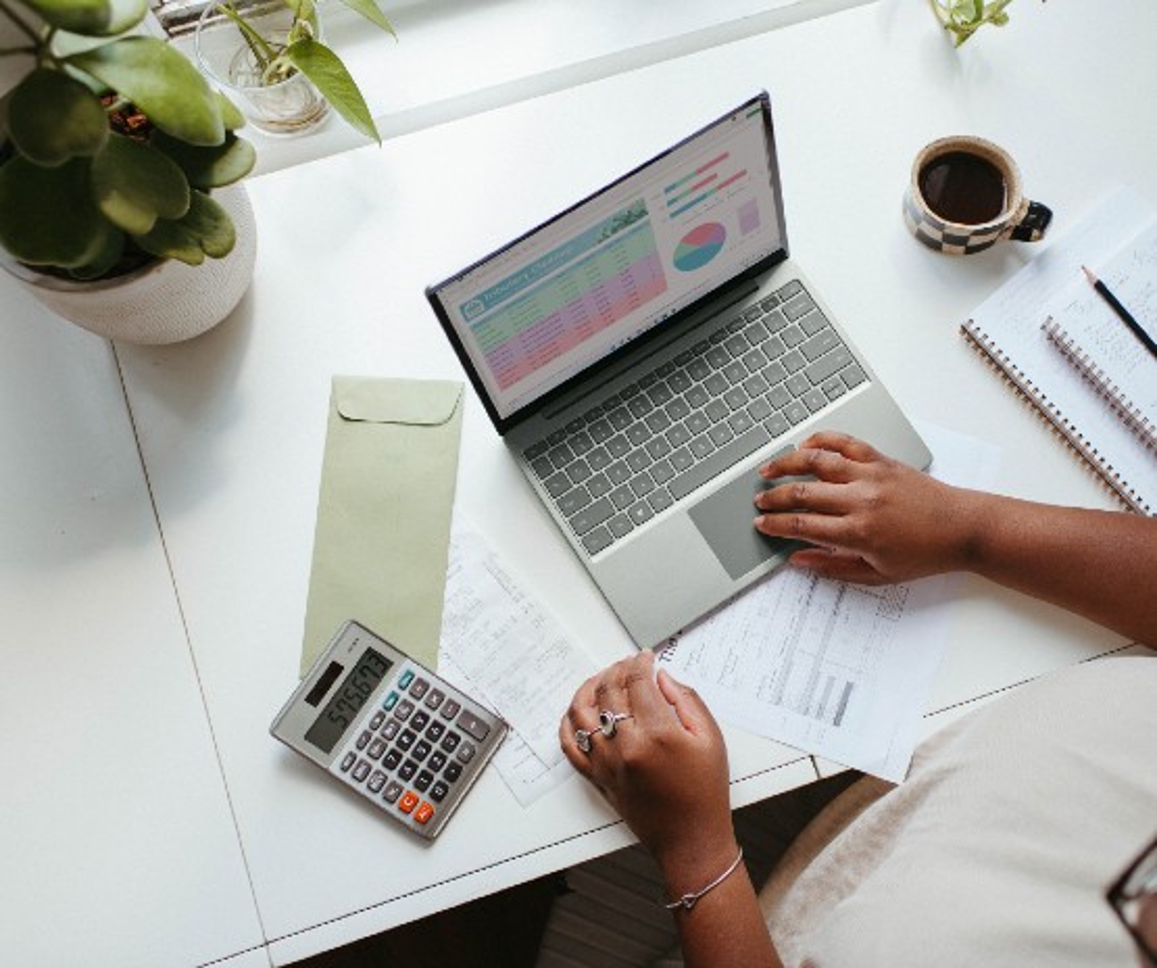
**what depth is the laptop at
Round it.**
About 1.3 m.

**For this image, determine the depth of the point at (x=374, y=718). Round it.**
About 1.2 m.

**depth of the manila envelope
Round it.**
About 1.3 m.

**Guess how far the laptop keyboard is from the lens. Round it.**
About 1.3 m.

